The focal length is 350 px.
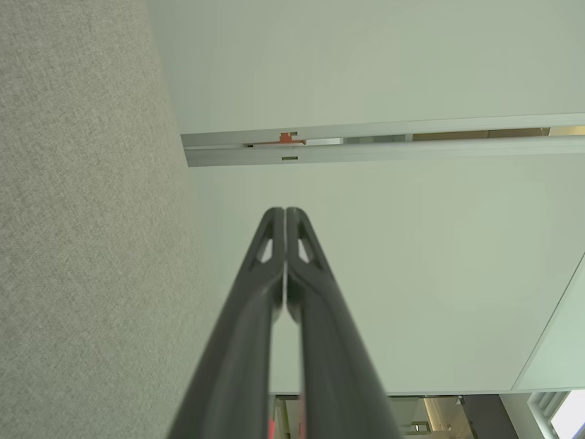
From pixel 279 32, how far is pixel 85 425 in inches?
25.06

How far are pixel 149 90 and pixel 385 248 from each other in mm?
722

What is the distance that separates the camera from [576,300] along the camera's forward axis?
3.580 feet

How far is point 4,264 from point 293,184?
2.140 ft

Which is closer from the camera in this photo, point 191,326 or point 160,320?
point 160,320

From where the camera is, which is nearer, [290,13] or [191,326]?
[191,326]

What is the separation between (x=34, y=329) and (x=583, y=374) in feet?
5.746

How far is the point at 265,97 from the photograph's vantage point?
26.97 inches

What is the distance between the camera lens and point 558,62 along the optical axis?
2.145 feet

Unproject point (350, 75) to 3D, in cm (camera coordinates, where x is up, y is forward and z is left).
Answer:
(28.2, 66.3, -11.3)

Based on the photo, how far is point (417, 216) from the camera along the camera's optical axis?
33.42 inches

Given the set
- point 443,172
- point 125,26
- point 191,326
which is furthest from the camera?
point 443,172

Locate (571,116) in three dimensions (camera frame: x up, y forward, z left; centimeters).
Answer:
(21.4, 71.6, -58.0)

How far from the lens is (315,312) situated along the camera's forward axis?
0.240ft

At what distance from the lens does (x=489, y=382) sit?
48.04 inches

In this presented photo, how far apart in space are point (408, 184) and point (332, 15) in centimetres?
39.6

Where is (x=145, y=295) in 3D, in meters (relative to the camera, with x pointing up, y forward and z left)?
(-0.066, 0.296, 0.128)

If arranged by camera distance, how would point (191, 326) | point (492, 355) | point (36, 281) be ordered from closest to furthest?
point (36, 281) → point (191, 326) → point (492, 355)

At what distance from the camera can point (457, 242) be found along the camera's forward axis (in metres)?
0.899

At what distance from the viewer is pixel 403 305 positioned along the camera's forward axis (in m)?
1.019

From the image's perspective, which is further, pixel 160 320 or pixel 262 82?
pixel 262 82

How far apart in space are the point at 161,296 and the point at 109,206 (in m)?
0.118

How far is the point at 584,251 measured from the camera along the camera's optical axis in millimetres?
938
